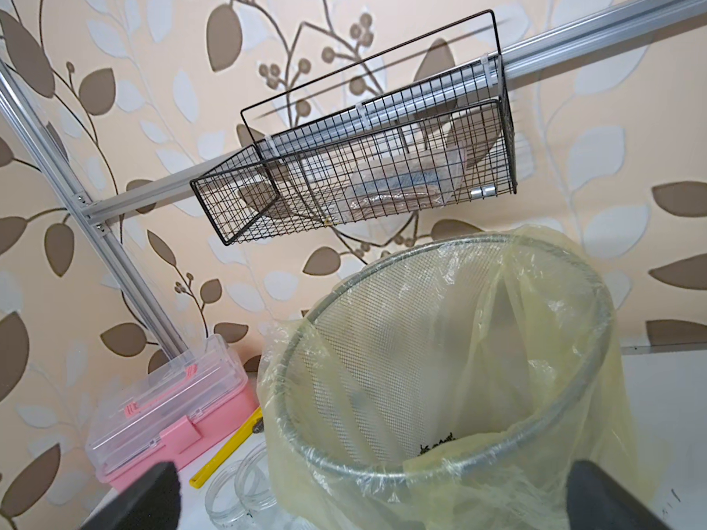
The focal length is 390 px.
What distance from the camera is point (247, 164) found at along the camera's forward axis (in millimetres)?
578

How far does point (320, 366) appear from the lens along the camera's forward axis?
38.0 cm

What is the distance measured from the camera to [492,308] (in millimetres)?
381

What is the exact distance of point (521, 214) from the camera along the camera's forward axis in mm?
539

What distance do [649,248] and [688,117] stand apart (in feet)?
0.505

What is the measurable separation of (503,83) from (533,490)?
34.9cm

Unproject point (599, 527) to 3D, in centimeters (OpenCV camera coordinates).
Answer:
(4.8, 4.8, 7.4)

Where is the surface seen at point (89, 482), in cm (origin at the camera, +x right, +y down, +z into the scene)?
(-53.7, 41.4, 82.2)

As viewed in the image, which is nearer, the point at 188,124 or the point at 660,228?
the point at 660,228

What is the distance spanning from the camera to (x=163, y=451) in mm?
710

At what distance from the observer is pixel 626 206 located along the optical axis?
1.593 ft

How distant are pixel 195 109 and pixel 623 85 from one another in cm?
61.1

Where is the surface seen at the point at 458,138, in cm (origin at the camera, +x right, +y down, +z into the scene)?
(14.1, -15.6, 51.2)

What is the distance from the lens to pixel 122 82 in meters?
0.685

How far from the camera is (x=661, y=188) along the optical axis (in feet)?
1.523

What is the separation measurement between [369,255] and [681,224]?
0.429 meters

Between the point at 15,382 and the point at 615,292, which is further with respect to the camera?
the point at 15,382

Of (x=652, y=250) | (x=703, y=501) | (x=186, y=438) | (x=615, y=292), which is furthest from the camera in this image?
(x=186, y=438)

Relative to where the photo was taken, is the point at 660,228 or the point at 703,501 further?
the point at 660,228

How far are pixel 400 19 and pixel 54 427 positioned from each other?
35.67 inches

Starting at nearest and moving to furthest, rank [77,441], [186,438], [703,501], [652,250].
1. [703,501]
2. [652,250]
3. [186,438]
4. [77,441]

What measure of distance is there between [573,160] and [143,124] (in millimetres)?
696

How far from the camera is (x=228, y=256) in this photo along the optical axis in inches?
31.14
